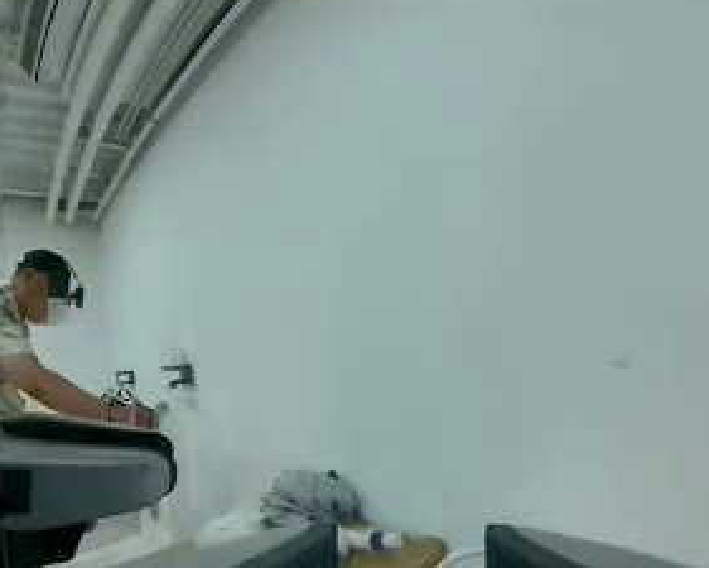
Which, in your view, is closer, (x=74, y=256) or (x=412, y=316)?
(x=412, y=316)

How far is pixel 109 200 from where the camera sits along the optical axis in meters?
3.180

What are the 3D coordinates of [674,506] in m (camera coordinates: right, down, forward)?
(0.508, 0.346, 0.416)

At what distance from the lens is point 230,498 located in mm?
1456

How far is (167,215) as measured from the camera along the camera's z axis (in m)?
2.005

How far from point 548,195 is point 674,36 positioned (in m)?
0.367

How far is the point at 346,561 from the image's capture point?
717 mm

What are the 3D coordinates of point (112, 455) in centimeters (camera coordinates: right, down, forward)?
(-10.6, 7.0, 14.2)

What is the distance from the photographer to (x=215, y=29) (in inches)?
59.27

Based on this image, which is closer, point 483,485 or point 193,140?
point 483,485

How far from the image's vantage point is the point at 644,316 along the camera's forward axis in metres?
0.496

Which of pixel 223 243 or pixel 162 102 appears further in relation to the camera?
pixel 162 102

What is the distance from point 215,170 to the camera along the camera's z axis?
1.585 metres

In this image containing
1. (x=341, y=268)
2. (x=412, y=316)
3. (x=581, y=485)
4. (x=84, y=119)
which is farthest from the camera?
(x=84, y=119)

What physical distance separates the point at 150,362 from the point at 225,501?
42.90 inches

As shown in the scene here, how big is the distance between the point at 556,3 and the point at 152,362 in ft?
8.030

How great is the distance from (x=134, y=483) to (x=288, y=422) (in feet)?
3.492

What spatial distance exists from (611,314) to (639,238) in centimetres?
13.2

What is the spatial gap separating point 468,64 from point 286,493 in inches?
43.62

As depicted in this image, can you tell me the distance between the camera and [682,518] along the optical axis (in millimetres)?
403

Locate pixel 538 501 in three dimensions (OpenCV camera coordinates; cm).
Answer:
(33.8, 40.1, 58.4)

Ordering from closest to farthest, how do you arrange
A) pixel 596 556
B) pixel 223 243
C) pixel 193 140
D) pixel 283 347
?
1. pixel 596 556
2. pixel 283 347
3. pixel 223 243
4. pixel 193 140

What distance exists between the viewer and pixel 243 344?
135.1 cm
